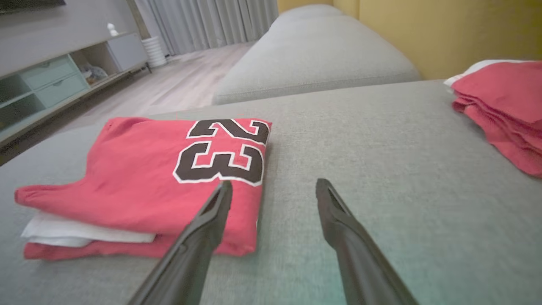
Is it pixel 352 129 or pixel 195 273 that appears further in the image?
pixel 352 129

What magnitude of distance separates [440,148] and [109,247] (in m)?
0.30

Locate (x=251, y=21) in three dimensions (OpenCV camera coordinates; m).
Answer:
(-0.301, -2.220, 3.098)

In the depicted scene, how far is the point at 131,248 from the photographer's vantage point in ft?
0.52

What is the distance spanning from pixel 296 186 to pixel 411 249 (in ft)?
0.30

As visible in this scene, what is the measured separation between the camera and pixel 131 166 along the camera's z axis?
0.639 feet

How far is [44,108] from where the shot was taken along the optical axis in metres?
1.55

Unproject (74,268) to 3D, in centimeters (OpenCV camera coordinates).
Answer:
(-16.3, 8.2, 16.4)

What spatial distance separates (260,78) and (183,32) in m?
3.64

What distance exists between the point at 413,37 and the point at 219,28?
134.03 inches

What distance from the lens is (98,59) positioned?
2176mm

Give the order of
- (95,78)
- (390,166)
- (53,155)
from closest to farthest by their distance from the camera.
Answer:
(390,166), (53,155), (95,78)

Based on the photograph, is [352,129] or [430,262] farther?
[352,129]

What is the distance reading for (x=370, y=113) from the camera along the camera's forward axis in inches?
10.07

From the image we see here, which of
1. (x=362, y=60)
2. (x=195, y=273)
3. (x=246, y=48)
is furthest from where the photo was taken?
(x=246, y=48)

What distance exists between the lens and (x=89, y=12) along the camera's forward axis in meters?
2.19

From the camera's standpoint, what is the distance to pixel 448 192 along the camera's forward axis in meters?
0.15

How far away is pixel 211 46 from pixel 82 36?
1735mm

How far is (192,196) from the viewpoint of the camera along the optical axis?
6.19 inches

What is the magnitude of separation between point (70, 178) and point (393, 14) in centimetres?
100.9

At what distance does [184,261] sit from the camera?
0.07 metres

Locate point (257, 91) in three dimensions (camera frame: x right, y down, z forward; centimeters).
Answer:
(-3.5, -20.1, 53.7)

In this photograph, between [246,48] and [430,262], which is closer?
[430,262]
